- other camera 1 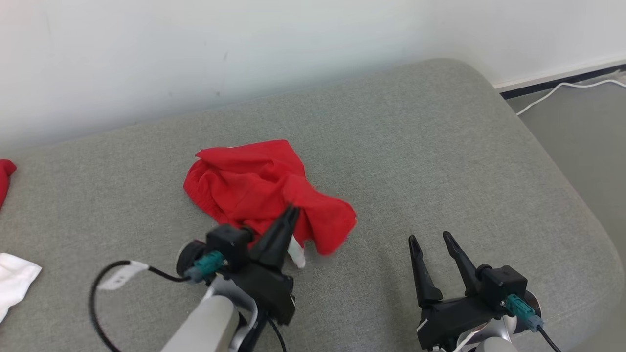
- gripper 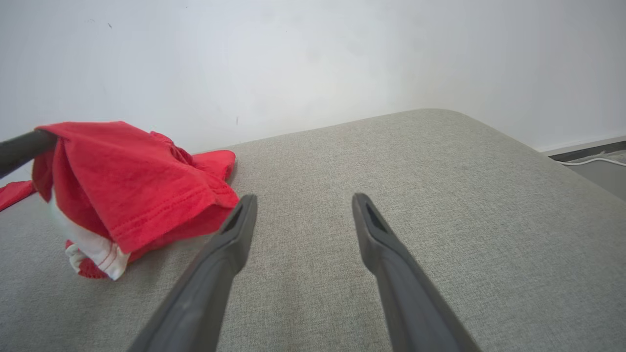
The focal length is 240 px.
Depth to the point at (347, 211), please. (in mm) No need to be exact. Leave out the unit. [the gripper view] 242
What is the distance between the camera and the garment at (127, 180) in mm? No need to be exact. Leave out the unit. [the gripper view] 146
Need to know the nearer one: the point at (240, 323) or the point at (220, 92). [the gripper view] point at (240, 323)
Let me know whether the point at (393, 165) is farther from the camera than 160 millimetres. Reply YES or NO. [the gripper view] YES
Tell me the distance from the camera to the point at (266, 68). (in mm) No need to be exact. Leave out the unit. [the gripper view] 536
